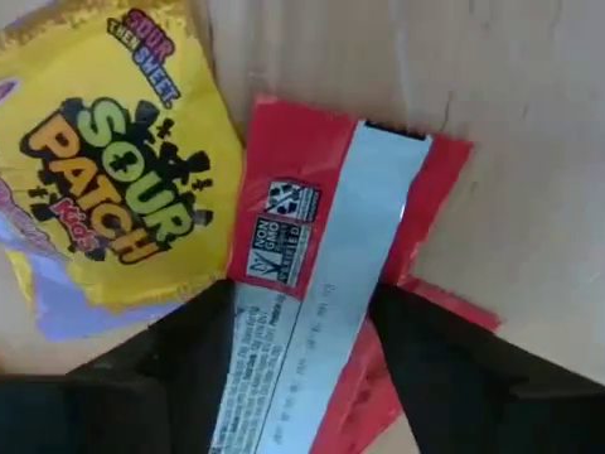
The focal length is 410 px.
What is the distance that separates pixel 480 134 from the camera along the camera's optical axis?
0.287 ft

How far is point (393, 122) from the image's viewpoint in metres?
0.087

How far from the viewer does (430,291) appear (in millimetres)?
107

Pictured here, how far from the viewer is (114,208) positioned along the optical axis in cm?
9.5

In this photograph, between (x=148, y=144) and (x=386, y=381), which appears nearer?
(x=148, y=144)

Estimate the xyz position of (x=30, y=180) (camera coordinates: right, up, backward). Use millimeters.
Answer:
(-64, 11, -91)

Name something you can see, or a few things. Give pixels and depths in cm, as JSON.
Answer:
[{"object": "red packet", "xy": [330, 266], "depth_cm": 10.2}]

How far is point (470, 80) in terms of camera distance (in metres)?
0.082

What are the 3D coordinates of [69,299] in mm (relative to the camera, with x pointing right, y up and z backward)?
(-67, -21, -112)

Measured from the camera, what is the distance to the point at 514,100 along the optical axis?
0.084 meters

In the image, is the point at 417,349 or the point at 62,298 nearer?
the point at 417,349

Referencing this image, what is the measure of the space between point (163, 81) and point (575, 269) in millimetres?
104

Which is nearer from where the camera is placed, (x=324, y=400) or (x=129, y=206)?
(x=129, y=206)

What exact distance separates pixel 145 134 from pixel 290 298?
0.175 feet

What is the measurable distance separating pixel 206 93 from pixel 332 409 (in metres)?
0.097

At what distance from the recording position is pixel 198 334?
0.246ft

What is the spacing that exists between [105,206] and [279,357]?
0.203ft

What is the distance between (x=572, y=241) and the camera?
3.88 inches
